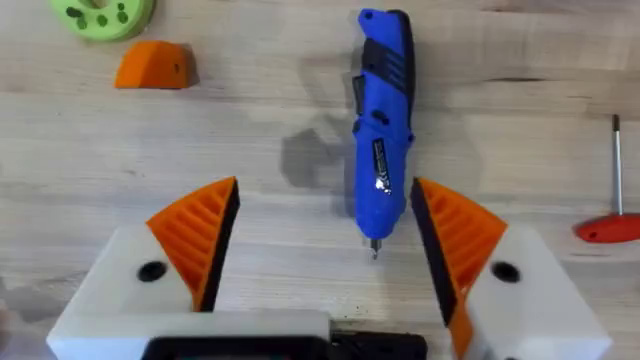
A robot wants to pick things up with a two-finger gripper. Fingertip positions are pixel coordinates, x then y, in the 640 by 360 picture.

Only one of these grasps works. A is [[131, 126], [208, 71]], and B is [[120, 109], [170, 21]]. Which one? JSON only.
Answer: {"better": "B", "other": "slips"}

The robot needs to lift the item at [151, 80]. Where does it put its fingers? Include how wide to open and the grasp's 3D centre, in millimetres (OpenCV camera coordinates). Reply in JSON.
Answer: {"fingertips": [[140, 24], [159, 108]], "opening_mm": 65, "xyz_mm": [-139, -86, 292]}

